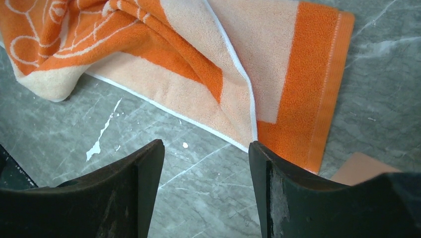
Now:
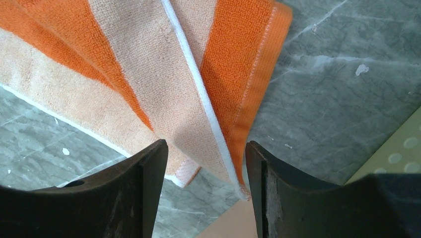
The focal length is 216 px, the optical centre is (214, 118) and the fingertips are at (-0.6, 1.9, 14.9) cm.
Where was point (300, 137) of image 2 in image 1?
[382, 110]
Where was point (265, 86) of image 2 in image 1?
[341, 72]
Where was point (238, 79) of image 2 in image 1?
[318, 69]
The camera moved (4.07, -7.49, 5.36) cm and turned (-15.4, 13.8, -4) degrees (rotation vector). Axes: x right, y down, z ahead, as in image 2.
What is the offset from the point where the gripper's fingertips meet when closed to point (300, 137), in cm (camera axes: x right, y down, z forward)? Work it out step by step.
Match in image 1: (382, 110)
Lens distortion: small
Corrected for the turn = (382, 110) rotated by (15.4, -13.8, 4) degrees = (317, 64)
Disparity in y = 64 - 137 = -73 px
Pixels from centre = 64 - 118 = -54 px
Depth = (focal length · move down - pixels from centre · move ahead) / disparity = (216 · (-7.49) - (-54) · 5.36) / (-73) = (-1617.84 - (-289.44)) / (-73) = -1328.4 / (-73) = 18.2 cm
Right of the camera = (x - centre x) · depth / focal length = (300 - 214) · 18.2 / 216 = 7.2 cm
Down from the camera = (y - centre y) · depth / focal length = (137 - 118) · 18.2 / 216 = 1.6 cm
From the fingertips = (right, down, depth) - fingertips = (7.2, 1.6, 18.2) - (-0.6, 1.9, 14.9) = (7.8, -0.3, 3.3) cm
Would the fingertips close on that exact spot? no
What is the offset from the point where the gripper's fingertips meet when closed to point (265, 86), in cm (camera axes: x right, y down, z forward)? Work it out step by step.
Match in image 1: (341, 72)
Lens distortion: small
Corrected for the turn = (341, 72) rotated by (15.4, -13.8, 4) degrees = (291, 22)
Disparity in y = 22 - 86 = -64 px
Pixels from centre = 22 - 118 = -96 px
Depth = (focal length · move down - pixels from centre · move ahead) / disparity = (216 · (-7.49) - (-96) · 5.36) / (-64) = (-1617.84 - (-514.56)) / (-64) = -1103.28 / (-64) = 17.2 cm
Right of the camera = (x - centre x) · depth / focal length = (265 - 214) · 17.2 / 216 = 4.1 cm
Down from the camera = (y - centre y) · depth / focal length = (86 - 118) · 17.2 / 216 = -2.5 cm
From the fingertips = (right, down, depth) - fingertips = (4.1, -2.5, 17.2) - (-0.6, 1.9, 14.9) = (4.7, -4.4, 2.3) cm
Would the fingertips close on that exact spot? no
